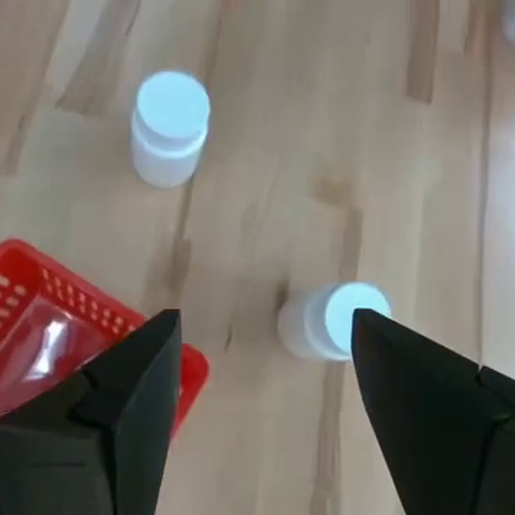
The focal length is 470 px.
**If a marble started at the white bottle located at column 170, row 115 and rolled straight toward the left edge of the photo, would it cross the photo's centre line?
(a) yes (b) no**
b

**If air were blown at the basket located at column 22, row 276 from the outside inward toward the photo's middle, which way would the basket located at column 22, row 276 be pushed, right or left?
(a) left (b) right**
b

